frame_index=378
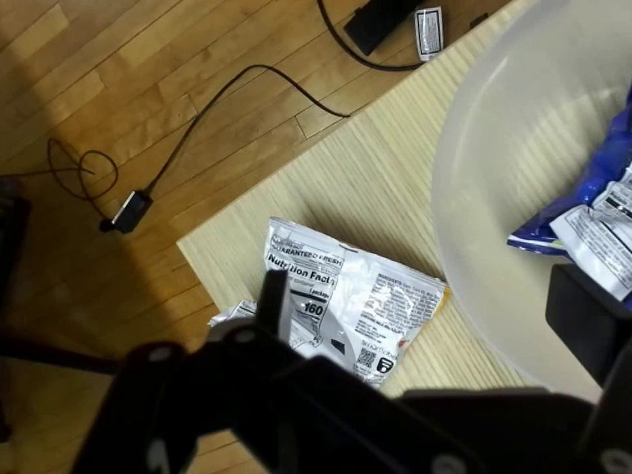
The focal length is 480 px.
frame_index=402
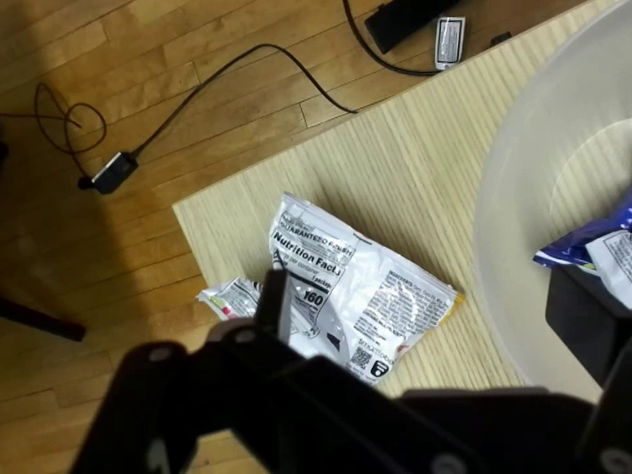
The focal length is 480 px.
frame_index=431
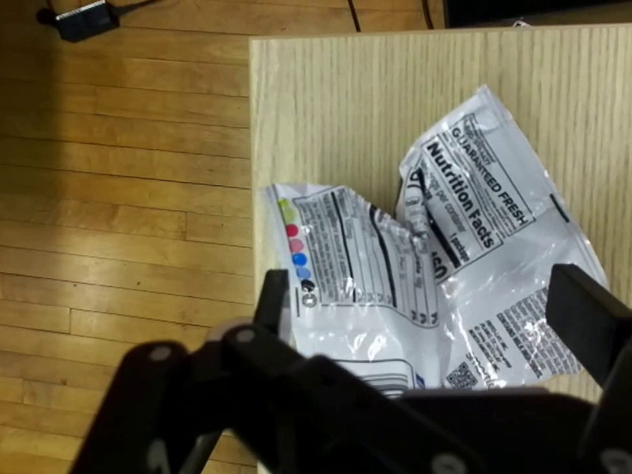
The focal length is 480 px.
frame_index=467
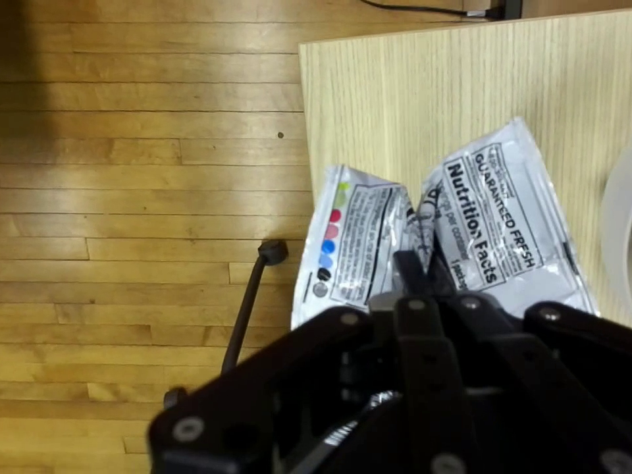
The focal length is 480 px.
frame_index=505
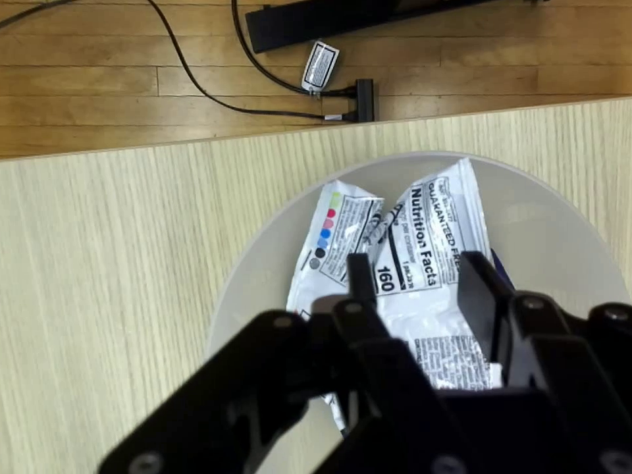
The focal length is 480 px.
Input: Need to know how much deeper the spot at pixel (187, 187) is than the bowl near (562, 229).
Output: 7.1 cm
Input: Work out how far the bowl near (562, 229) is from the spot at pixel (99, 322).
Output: 26.7 cm
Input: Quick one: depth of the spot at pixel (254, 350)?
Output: 10.8 cm
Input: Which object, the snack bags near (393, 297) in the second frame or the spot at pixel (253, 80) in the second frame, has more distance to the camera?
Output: the spot at pixel (253, 80) in the second frame
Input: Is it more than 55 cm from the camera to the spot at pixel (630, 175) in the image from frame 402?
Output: no
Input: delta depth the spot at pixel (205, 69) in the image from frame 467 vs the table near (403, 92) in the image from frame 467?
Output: 69.7 cm
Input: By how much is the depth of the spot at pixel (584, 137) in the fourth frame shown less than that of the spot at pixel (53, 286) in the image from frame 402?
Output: 95.9 cm
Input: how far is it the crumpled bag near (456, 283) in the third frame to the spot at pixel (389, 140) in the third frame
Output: 6.4 cm
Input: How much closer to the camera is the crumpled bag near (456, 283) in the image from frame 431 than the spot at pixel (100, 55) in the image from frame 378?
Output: 99.7 cm
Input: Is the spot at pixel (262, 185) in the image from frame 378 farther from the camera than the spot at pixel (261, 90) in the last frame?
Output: no
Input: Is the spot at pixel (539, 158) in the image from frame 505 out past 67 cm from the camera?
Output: no
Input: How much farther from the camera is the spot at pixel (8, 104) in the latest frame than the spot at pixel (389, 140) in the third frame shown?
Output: 77.6 cm
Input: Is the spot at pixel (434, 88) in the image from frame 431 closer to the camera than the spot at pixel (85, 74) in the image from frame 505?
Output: yes
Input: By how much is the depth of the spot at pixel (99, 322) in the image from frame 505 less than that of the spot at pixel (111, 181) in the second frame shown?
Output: 85.7 cm
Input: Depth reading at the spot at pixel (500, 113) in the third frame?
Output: 15.8 cm
